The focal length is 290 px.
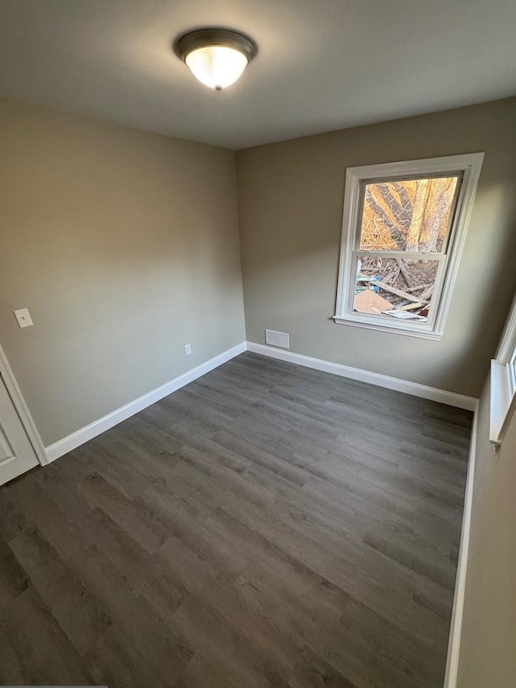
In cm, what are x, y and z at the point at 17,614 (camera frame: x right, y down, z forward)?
(-112, 127, 135)

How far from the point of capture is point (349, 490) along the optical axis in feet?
6.15

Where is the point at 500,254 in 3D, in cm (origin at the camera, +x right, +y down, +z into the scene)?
(182, -67, 211)

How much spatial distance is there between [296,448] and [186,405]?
1202 mm

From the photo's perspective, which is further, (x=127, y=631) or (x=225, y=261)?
(x=225, y=261)

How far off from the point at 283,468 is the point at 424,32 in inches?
94.6

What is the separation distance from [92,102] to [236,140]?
130cm

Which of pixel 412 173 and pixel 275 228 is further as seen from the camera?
pixel 275 228

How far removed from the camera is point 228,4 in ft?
3.40

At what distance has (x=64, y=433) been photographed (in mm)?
2316

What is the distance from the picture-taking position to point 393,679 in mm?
1075

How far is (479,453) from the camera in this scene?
1.78 m

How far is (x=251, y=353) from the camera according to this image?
391cm

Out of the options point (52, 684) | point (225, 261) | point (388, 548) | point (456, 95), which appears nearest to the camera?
point (52, 684)

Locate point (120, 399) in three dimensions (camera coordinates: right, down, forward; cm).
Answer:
(-126, 52, 267)

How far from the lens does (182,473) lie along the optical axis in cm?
207

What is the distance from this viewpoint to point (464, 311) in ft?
7.76

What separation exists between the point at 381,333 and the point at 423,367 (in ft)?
1.66

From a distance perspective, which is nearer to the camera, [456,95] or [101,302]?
[456,95]

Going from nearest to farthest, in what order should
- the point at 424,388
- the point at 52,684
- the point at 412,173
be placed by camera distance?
1. the point at 52,684
2. the point at 412,173
3. the point at 424,388

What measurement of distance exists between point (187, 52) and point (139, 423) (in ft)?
8.29

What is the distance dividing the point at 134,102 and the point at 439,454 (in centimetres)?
317

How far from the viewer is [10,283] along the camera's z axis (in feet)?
6.22
